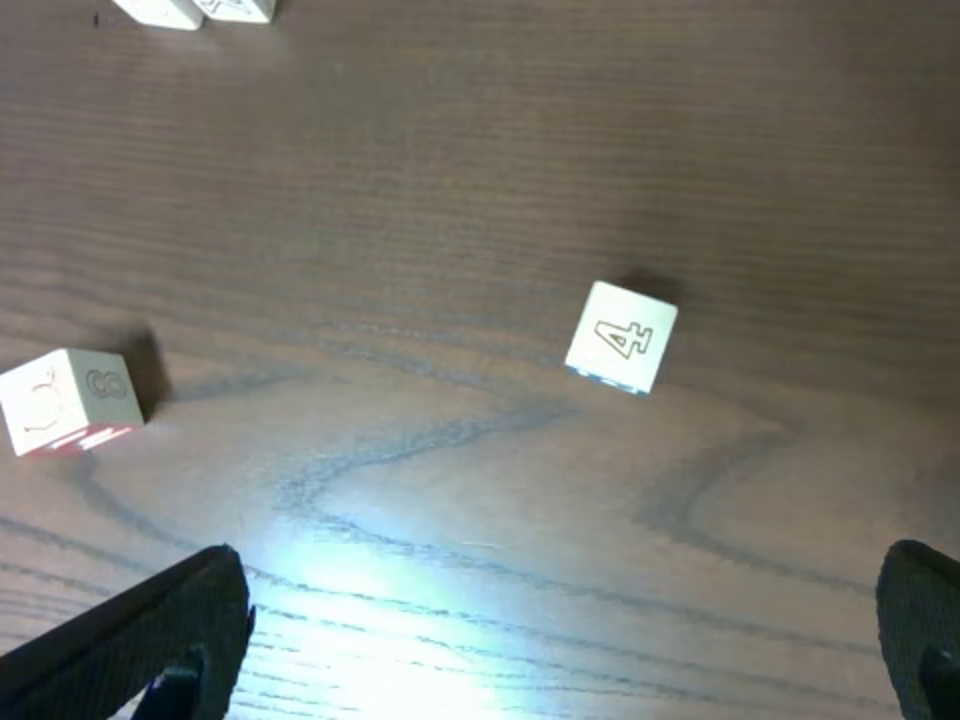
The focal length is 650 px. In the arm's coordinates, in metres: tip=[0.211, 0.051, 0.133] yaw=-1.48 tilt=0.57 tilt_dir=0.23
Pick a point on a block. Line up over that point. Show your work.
Block: pixel (67, 397)
Spot straight below the gripper: (588, 506)
Gap right in the image ≈ -0.184 m
Gap up in the image ≈ 0.038 m
Image right, in the arm's axes = (cos(yaw), sin(yaw)) = (cos(-1.48), sin(-1.48)) = (0.091, -0.996)
Image up, in the arm's axes = (-sin(yaw), cos(yaw)) = (0.996, 0.091)
Move = gap right × image right + gap up × image up = -0.184 × (0.091, -0.996) + 0.038 × (0.996, 0.091) = (0.021, 0.187) m
Goal = tip + move = (0.211, 0.051) + (0.021, 0.187) = (0.232, 0.238) m
Distance to move = √(0.021² + 0.187²) = 0.188 m
Lined up to begin with (within 0.02 m)? 0.188 ≥ 0.02, so no
